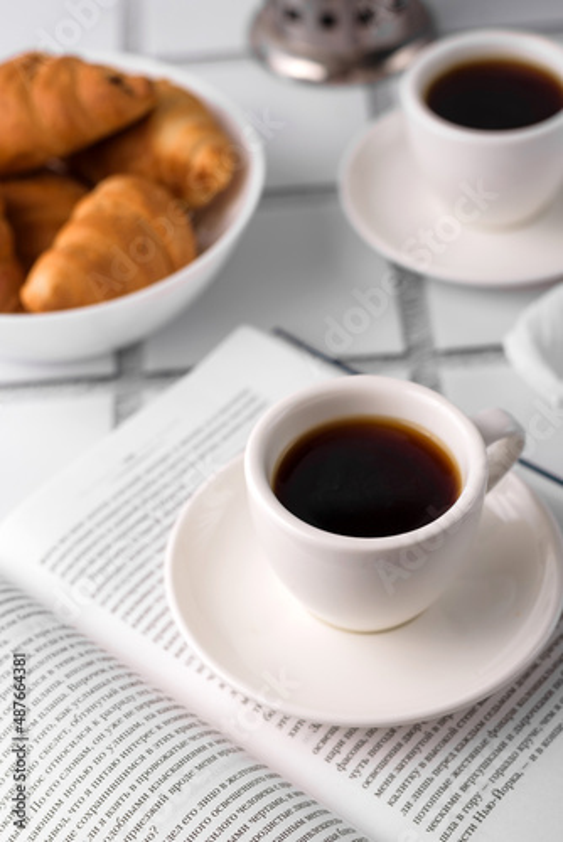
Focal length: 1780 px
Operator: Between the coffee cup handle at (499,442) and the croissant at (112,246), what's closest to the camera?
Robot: The coffee cup handle sits closer.
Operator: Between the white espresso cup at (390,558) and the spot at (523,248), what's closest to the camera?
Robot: The white espresso cup at (390,558) sits closer.
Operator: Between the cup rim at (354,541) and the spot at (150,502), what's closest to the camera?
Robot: The cup rim at (354,541) sits closer.
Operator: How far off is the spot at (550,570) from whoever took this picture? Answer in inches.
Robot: It's roughly 21.8 inches from the lens.
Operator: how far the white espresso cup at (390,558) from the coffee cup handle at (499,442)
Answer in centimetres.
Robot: approx 6.0 centimetres
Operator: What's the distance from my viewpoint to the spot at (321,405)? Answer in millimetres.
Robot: Close to 548 millimetres.
